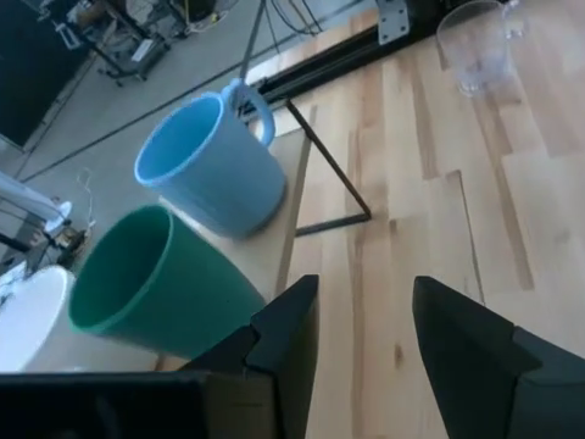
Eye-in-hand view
> point 117,33 or point 405,144 nearer to camera
point 405,144
> Tell me: point 390,107 or point 367,279, which is nearer the camera?
point 367,279
> Point 200,85 is less than 2000 mm from camera, true? Return a boolean.
false
> How much distance separates the camera from point 280,192?
329 mm
> Between point 405,144 and point 200,85, what's the distance?
3076 mm
> Quick one: depth of point 321,201?
530 mm
> What's the spatial distance between point 367,279 and point 390,107?
268 mm
